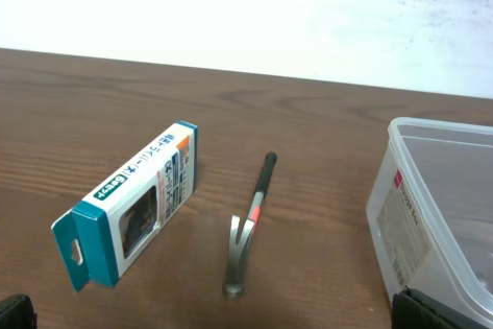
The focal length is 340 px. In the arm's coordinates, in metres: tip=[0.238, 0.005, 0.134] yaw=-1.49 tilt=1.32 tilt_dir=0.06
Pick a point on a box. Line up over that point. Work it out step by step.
Box: at (104, 231)
Spot straight below the gripper: below the image
Gap right in the image ≈ -0.072 m
Gap up in the image ≈ 0.101 m
Image right, in the arm's axes = (cos(yaw), sin(yaw)) = (cos(-1.49), sin(-1.49)) = (0.081, -0.997)
Image up, in the arm's axes = (-sin(yaw), cos(yaw)) = (0.997, 0.081)
Move = gap right × image right + gap up × image up = -0.072 × (0.081, -0.997) + 0.101 × (0.997, 0.081) = (0.095, 0.080) m
New position = tip + move = (0.238, 0.005) + (0.095, 0.080) = (0.333, 0.085) m
Distance to move = √(0.095² + 0.080²) = 0.124 m
Lined up to begin with (within 0.02 m)? 0.124 ≥ 0.02, so no
